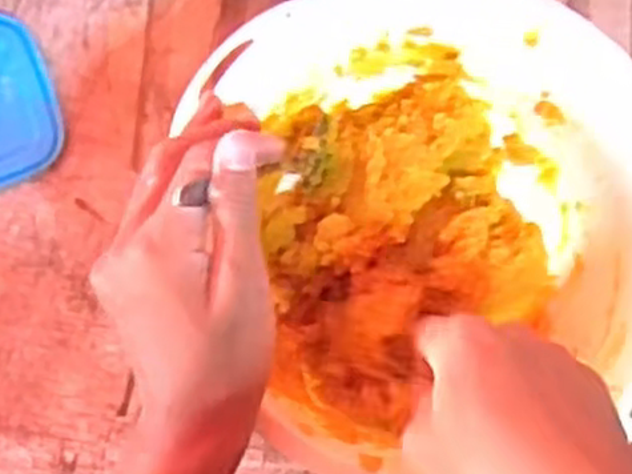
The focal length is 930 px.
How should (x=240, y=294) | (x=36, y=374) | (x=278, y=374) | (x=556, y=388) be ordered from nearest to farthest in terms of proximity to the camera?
1. (x=556, y=388)
2. (x=240, y=294)
3. (x=278, y=374)
4. (x=36, y=374)

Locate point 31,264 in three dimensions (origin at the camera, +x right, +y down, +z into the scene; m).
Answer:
(-0.159, 0.016, 0.548)

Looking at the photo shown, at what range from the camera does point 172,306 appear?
37.7 cm

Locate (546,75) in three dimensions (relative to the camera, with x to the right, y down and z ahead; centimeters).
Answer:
(12.0, -8.4, 48.0)

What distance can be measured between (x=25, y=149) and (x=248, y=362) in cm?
24.6

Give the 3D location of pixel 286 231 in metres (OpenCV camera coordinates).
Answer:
(-0.015, -0.003, 0.505)

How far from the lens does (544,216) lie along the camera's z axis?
0.53 m

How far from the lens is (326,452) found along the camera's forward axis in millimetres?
414

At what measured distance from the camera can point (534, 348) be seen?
35.2 centimetres

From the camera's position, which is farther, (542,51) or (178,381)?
(542,51)

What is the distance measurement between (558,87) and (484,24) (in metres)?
0.05

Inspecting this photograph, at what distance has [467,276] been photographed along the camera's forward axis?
46.7cm

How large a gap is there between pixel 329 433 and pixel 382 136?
0.512 ft

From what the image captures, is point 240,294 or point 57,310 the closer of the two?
point 240,294

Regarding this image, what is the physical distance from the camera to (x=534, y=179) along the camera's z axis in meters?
0.54

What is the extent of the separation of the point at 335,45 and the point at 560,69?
0.12 meters

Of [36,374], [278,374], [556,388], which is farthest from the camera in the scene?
[36,374]

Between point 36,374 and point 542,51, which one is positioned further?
point 36,374

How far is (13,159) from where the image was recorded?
560mm

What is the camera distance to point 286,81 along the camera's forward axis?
47.7cm

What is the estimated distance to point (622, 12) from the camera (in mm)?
570

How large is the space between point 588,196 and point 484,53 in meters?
0.10

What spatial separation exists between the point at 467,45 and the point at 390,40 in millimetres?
43
